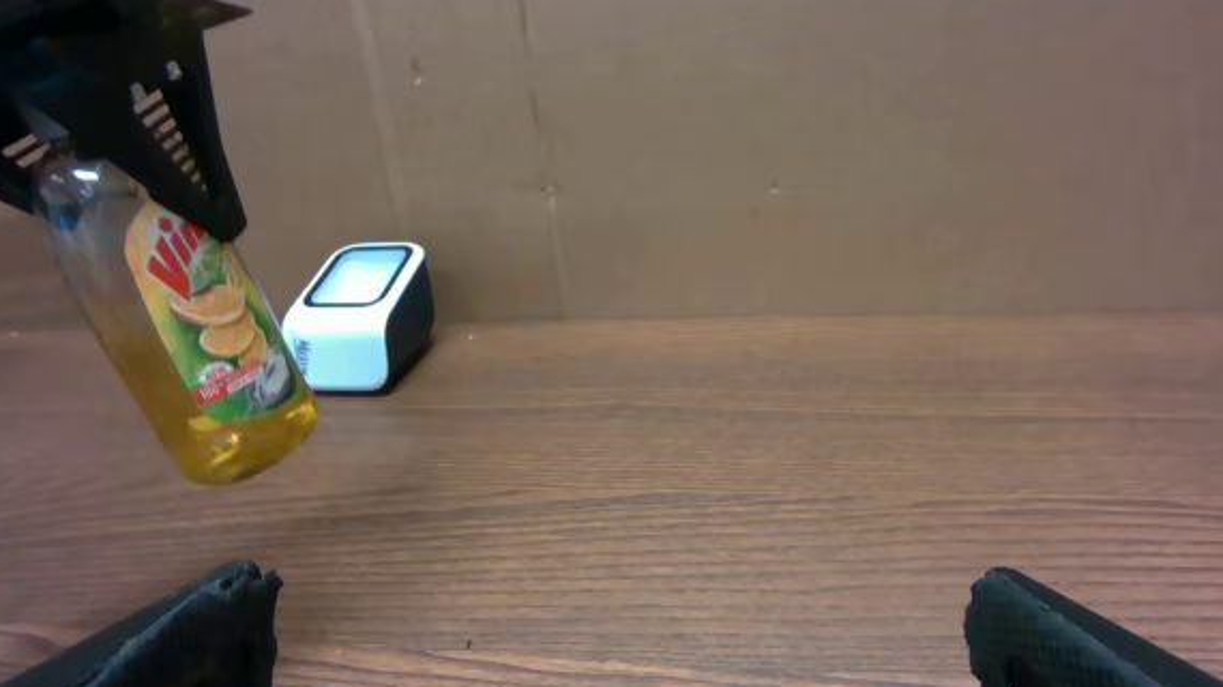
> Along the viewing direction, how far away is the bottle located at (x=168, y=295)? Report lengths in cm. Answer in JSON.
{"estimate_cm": 25.3}
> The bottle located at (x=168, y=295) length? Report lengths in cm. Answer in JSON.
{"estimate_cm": 12.6}
